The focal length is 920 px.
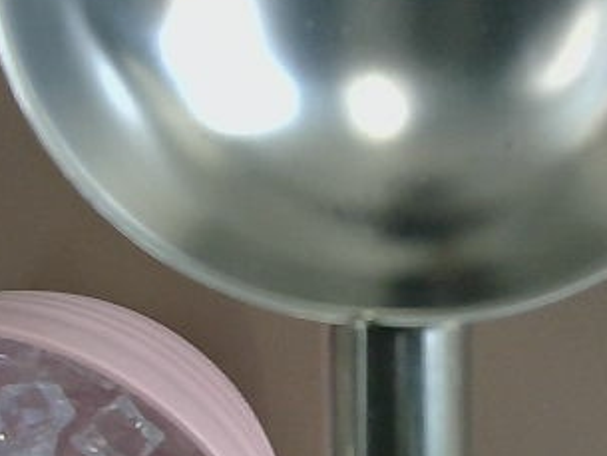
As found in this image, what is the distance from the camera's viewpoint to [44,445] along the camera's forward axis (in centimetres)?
33.1

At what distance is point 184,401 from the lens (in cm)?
27.3

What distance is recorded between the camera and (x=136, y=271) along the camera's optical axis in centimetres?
36.1

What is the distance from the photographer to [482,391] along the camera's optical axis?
13.75 inches

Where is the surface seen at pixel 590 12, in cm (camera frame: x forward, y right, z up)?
(13.1, 4.1, 3.0)

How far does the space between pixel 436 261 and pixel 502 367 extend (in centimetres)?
23.5

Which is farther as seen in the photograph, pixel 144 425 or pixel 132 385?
pixel 144 425

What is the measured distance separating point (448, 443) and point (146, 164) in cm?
5.4

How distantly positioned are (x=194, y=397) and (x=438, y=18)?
0.578 ft

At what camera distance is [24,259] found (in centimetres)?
37.0

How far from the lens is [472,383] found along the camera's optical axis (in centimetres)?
34.9

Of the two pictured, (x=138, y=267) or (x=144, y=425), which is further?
(x=138, y=267)

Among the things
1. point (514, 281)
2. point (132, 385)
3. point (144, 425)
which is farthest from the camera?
point (144, 425)

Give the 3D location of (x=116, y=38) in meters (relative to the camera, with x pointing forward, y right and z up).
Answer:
(0.127, -0.026, 0.026)

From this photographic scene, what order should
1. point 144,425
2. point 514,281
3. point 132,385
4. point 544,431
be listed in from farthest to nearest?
point 544,431
point 144,425
point 132,385
point 514,281

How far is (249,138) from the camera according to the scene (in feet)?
0.429

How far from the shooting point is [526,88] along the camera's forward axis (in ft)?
0.431

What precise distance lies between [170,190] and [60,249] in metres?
0.253

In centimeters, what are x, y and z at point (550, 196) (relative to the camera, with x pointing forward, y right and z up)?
(12.6, 3.4, 0.4)

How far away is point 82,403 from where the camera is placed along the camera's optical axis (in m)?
0.330

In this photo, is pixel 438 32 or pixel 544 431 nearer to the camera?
pixel 438 32

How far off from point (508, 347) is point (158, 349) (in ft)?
0.425
